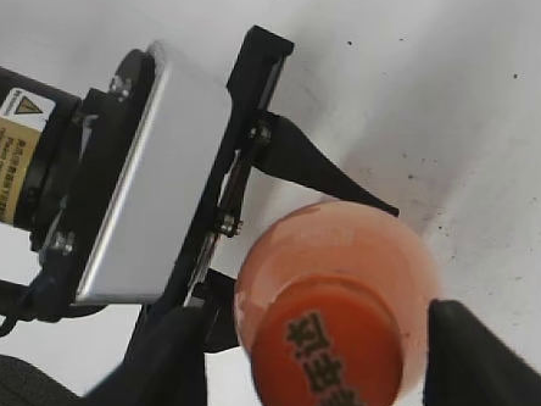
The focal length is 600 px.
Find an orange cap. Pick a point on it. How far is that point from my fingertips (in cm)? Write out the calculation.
Where the fingertips would meet: pixel (317, 348), depth ≈ 12.1 cm
Orange cap: pixel (327, 344), depth ≈ 11.2 cm
Forward = object depth − fingertip depth = 11.2 − 12.1 = -0.9 cm
Right of the fingertips ≈ 0.2 cm
Down from the fingertips ≈ -0.3 cm
Total distance = √(forward² + right² + down²) = √((-0.9)² + 0.2² + (-0.3)²) = 1.0 cm
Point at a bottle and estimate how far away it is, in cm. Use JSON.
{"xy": [338, 283], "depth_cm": 11.9}
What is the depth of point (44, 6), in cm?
36.1
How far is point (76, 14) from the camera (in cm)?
36.0
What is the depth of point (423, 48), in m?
0.346
